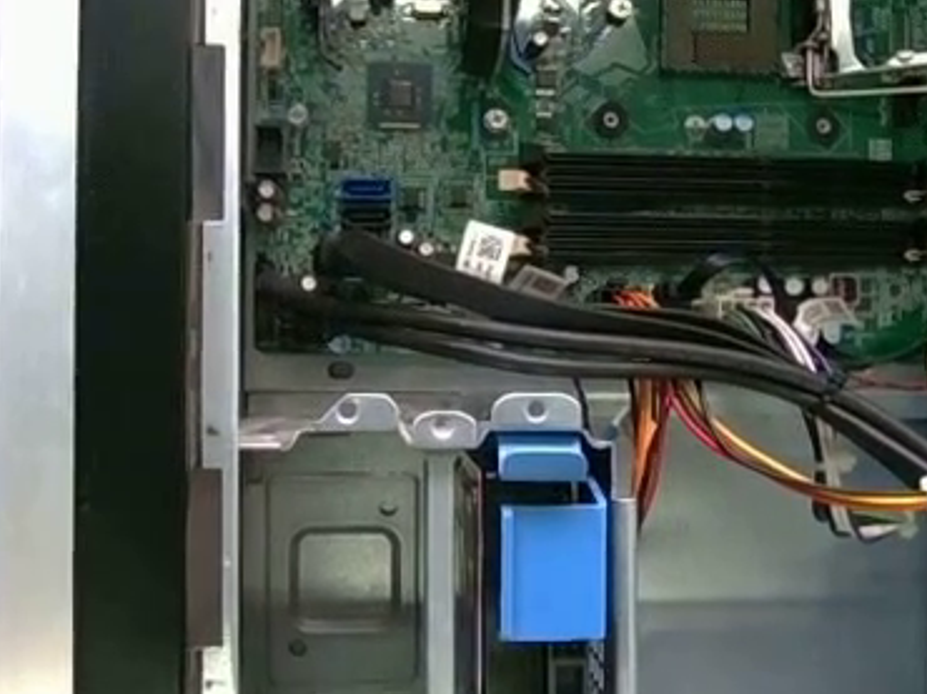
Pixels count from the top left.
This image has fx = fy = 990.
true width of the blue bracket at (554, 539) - 21 millimetres
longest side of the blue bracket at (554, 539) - 40 millimetres
